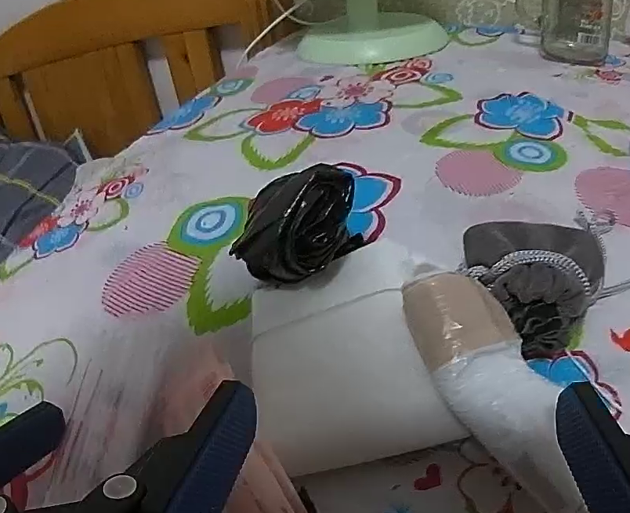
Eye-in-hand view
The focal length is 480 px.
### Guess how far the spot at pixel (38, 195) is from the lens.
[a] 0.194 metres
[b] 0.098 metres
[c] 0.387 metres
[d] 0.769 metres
[d]

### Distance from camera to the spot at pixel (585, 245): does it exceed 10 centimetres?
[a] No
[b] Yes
[b]

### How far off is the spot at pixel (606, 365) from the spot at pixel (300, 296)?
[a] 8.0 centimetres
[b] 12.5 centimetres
[b]

